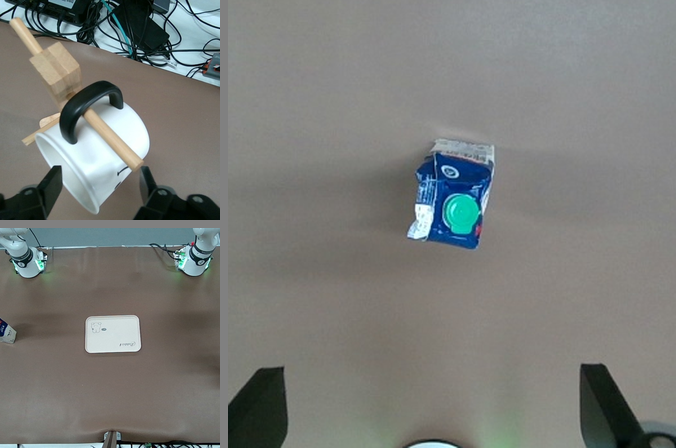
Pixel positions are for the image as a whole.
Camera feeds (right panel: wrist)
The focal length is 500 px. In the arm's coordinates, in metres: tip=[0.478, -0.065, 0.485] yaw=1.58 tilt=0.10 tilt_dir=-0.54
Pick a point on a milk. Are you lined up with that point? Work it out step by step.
Milk: at (457, 213)
Where the gripper would land: (467, 194)
Gap right in the picture ≈ -0.008 m
Gap up in the picture ≈ -0.017 m
Picture right, in the arm's axes = (cos(yaw), sin(yaw)) = (cos(1.58), sin(1.58)) = (-0.009, 1.000)
Picture up, in the arm's axes = (-sin(yaw), cos(yaw)) = (-1.000, -0.009)
Move = gap right × picture right + gap up × picture up = -0.008 × (-0.009, 1.000) + (-0.017) × (-1.000, -0.009) = (0.017, -0.008) m
Goal = tip + move = (0.478, -0.065) + (0.017, -0.008) = (0.495, -0.073) m
Length of the move = √(0.017² + (-0.008)²) = 0.019 m
Lined up (within 0.02 m)? 0.019 < 0.02, so yes
